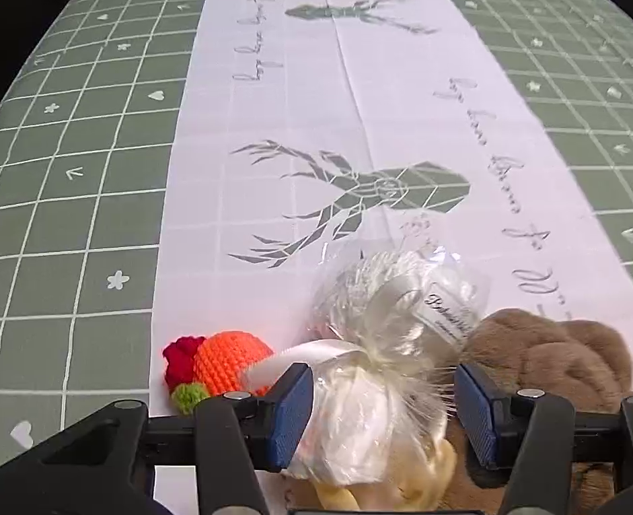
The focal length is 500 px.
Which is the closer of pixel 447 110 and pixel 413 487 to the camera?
pixel 413 487

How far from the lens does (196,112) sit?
0.380 m

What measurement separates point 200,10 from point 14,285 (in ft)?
1.220

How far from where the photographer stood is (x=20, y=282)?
10.90 inches

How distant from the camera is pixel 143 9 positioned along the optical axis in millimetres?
511

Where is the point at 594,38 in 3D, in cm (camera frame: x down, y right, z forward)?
(-27.7, 33.8, 51.3)

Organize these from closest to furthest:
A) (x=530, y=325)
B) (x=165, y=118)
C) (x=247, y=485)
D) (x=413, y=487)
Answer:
(x=247, y=485) → (x=413, y=487) → (x=530, y=325) → (x=165, y=118)

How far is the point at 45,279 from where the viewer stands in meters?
0.279

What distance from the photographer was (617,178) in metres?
0.347

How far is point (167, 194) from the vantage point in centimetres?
32.3

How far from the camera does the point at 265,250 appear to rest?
29.6 cm

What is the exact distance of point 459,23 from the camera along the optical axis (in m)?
0.501

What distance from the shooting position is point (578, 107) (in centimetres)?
40.8

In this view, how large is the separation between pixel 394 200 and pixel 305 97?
5.23 inches

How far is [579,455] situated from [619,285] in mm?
243

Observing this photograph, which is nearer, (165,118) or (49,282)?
(49,282)

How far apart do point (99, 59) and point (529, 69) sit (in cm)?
42.8

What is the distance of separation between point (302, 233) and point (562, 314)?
164mm

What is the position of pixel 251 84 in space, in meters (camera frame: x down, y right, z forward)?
(-0.145, -0.057, 0.406)

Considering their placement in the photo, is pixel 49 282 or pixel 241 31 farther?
pixel 241 31

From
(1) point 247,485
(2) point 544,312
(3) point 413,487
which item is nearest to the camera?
(1) point 247,485

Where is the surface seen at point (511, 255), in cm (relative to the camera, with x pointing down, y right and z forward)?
(-0.1, 12.1, 29.6)

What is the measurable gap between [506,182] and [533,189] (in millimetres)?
20
